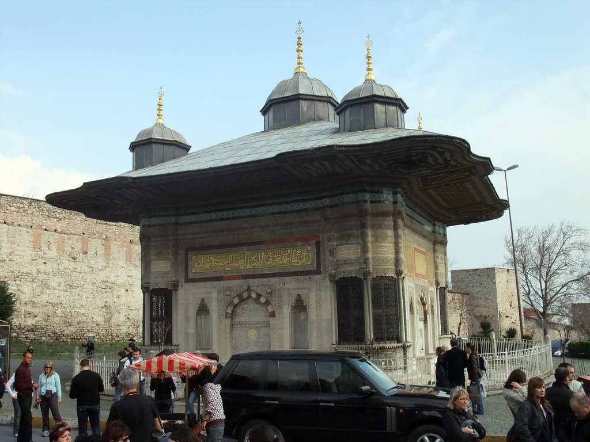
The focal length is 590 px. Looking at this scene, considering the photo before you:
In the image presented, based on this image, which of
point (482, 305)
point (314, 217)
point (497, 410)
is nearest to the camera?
point (497, 410)

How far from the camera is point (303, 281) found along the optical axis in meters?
13.1

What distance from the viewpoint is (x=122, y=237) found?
3259 centimetres

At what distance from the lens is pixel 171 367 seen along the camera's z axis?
747cm

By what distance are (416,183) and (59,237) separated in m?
21.4

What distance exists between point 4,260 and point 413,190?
20.6 meters

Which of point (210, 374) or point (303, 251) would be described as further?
point (303, 251)

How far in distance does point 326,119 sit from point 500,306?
26.5 meters

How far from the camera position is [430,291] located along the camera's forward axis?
15695 mm

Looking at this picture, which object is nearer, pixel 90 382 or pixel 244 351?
pixel 90 382

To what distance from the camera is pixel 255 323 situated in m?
13.7

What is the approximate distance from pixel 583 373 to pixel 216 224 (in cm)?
1262

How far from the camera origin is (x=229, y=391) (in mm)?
7371

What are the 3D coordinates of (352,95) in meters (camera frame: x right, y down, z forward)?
(1.41, -3.10, 14.41)

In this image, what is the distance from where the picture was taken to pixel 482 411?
32.4 ft

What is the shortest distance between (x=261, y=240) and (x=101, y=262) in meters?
20.1

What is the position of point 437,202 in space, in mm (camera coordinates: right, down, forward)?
(3790, -500, 15625)

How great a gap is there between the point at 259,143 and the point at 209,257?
328 centimetres

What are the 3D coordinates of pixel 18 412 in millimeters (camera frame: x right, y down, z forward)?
(-4223, 2931, 8930)

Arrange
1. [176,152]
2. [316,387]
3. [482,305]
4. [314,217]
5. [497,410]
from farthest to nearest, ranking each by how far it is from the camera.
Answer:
[482,305] → [176,152] → [314,217] → [497,410] → [316,387]

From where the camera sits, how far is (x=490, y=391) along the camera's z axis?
40.8 feet

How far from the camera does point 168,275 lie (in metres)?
14.6

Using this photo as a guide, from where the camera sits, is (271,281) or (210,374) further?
(271,281)
